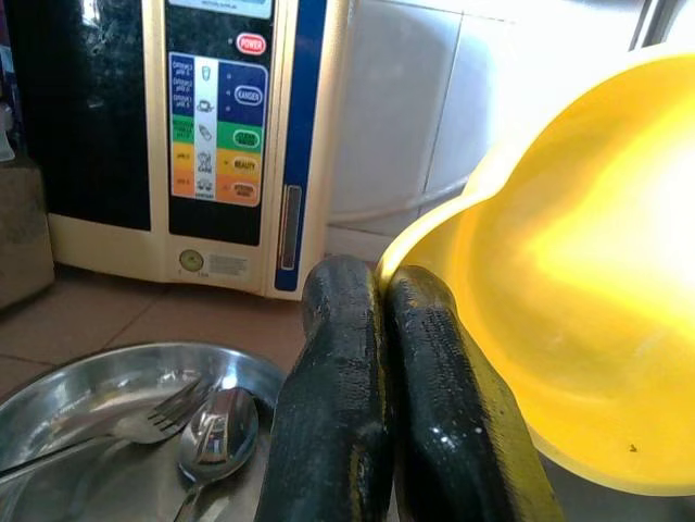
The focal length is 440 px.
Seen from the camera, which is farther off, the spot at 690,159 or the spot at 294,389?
The spot at 690,159 is the farther one.
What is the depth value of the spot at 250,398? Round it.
Roughly 26 cm.
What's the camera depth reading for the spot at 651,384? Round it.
It's roughly 14 cm from the lens.
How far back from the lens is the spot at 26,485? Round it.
Depth: 19 cm.
